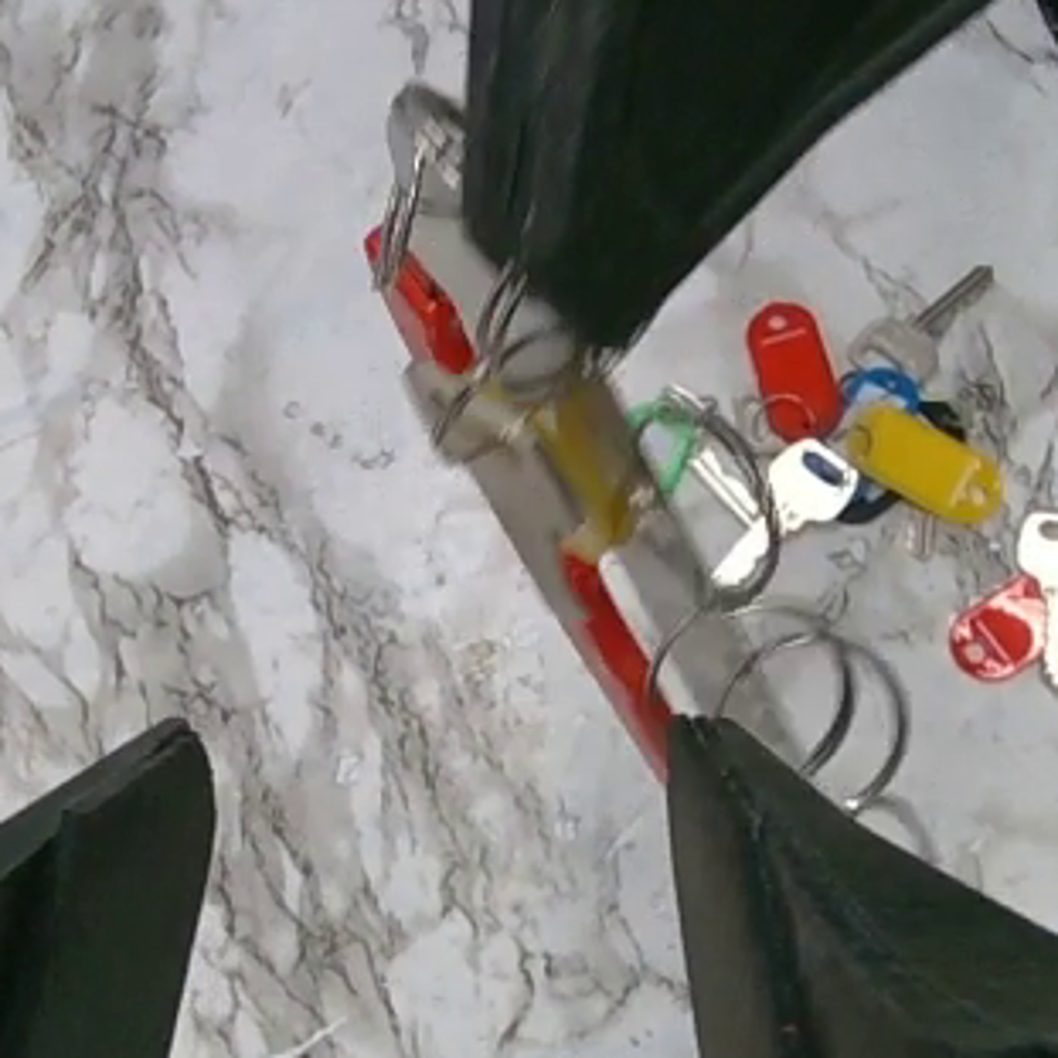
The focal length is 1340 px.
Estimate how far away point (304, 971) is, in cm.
38.6
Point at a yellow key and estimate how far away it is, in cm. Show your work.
Pixel: (893, 447)
Opposite edges: (856, 425), (998, 506)
Size in pixels = sqrt((998 - 856)^2 + (506 - 425)^2) = 163 px
Physical size ≈ 4.8 cm
Distance from the camera = focal length * physical size / size in pixels = 1340 * 4.8 / 163 = 39.5 cm
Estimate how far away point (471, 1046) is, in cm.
37.2
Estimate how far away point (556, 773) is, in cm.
39.1
